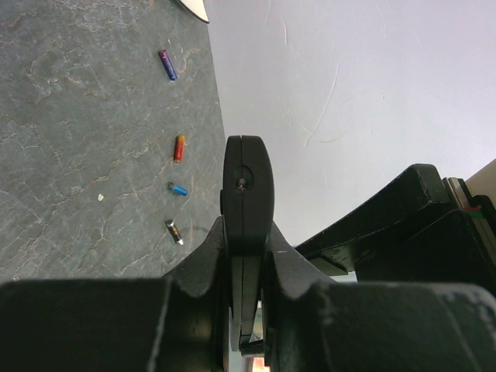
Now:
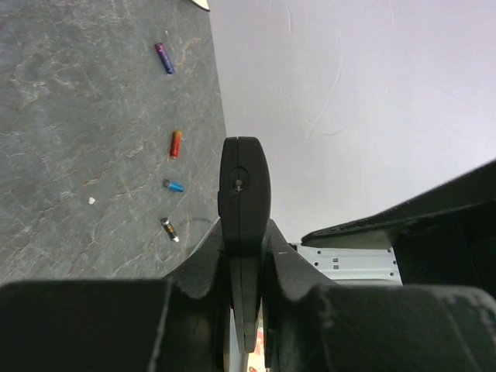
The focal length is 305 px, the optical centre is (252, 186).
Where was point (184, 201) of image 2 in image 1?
[187, 205]
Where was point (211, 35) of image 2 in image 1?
[210, 46]
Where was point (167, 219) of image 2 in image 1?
[171, 221]
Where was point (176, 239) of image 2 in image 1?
[180, 241]
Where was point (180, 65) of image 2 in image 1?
[181, 73]
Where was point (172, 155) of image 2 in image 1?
[176, 158]
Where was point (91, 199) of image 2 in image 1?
[100, 196]
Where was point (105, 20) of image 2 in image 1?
[113, 25]
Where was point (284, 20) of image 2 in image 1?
[280, 32]
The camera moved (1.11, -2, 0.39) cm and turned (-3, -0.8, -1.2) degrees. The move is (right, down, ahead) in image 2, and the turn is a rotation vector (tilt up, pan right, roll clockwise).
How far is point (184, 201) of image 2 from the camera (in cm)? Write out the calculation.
Match in image 1: (187, 205)
Lens distortion: small
Without the rotation = (187, 205) rotated by (3, 0.8, 1.2) degrees = (191, 188)
Shift in y = 188 - 201 = -13 px
Pixels from centre = 188 - 186 = 2 px
Depth = (focal length * move down - pixels from centre * move ahead) / shift = (305 * (-2) - 2 * 0.39) / (-13) = (-610 - 0.78) / (-13) = -610.78 / (-13) = 47.0 cm
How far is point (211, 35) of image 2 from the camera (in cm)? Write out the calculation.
Match in image 1: (210, 46)
Lens distortion: small
Without the rotation = (210, 46) rotated by (3, 0.8, 1.2) degrees = (216, 26)
Shift in y = 26 - 35 = -9 px, too small to triangulate
Depth by eye: about 64.5 cm
